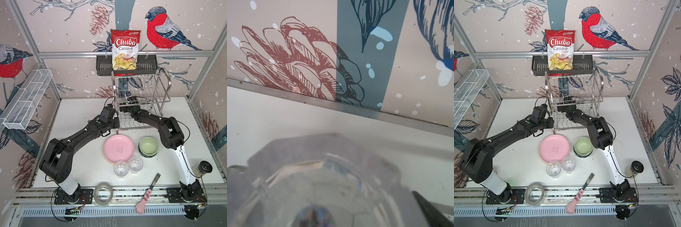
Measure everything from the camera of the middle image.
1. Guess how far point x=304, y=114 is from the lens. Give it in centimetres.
approximately 24.8 centimetres
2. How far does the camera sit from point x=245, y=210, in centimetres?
approximately 7.7 centimetres
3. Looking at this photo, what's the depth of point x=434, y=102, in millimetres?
approximately 244 millimetres
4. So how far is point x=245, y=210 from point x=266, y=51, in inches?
approximately 9.9 inches
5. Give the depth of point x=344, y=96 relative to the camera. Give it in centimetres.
approximately 28.3 centimetres
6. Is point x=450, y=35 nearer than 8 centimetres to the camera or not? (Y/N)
N
